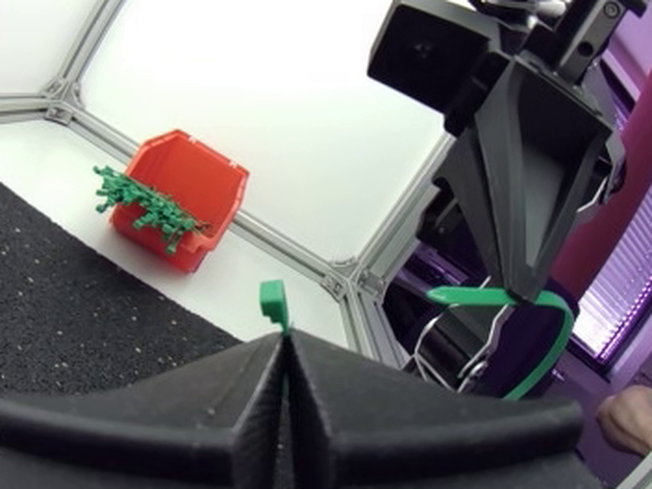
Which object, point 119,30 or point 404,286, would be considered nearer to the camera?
point 119,30

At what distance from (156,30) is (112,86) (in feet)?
0.467

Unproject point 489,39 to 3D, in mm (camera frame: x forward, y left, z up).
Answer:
(160, -74, 88)

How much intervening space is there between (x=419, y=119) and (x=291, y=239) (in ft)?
1.146

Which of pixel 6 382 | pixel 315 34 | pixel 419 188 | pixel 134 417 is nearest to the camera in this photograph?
pixel 134 417

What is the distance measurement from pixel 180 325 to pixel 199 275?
6.00 inches

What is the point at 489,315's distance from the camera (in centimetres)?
43.5

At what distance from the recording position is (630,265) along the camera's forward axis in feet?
9.316

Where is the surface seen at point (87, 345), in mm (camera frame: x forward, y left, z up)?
(294, 190, -84)

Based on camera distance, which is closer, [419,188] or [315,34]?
[315,34]

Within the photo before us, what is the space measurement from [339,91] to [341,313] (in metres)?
0.413

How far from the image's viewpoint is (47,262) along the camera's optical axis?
33.6 cm

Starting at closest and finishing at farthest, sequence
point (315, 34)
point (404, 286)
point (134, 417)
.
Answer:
point (134, 417) < point (315, 34) < point (404, 286)

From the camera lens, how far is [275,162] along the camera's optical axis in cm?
79.0

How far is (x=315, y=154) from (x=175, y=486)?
78.1 cm

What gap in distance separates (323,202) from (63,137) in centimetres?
51.2

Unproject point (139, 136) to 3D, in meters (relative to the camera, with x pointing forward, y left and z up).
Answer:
(0.750, 0.364, 0.213)

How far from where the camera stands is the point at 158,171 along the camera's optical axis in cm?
62.2

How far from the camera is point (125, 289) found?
0.392 m

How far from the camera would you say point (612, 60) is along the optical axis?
2.242 meters

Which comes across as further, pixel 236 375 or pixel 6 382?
pixel 6 382

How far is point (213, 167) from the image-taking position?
0.661 m

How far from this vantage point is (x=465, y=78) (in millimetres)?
173
